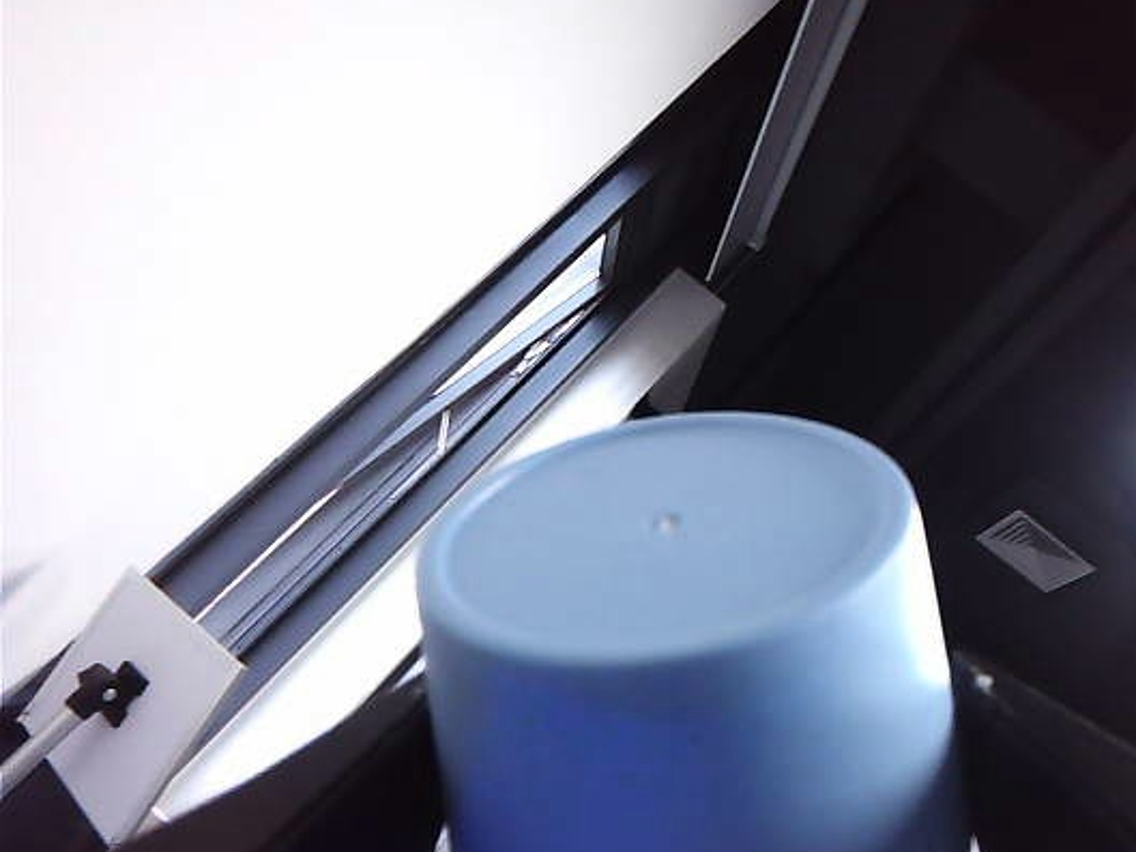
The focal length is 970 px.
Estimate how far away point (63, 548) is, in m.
1.11
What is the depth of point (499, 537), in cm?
10.8
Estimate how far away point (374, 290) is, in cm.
138.6
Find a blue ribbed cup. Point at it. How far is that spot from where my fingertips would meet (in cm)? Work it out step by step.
Where the fingertips would meet: at (702, 687), depth ≈ 13.3 cm
Blue ribbed cup: at (690, 672), depth ≈ 8.9 cm
Forward = object depth − fingertip depth = 8.9 − 13.3 = -4.4 cm
Right of the fingertips ≈ -0.1 cm
Down from the fingertips ≈ -1.0 cm
Straight-line distance = √(forward² + right² + down²) = √((-4.4)² + (-0.1)² + (-1.0)²) = 4.5 cm
